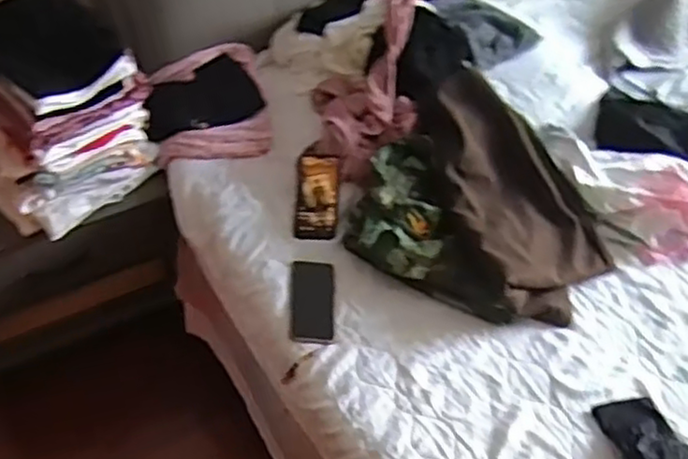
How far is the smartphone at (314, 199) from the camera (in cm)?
125.1
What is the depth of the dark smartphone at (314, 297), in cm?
113.9
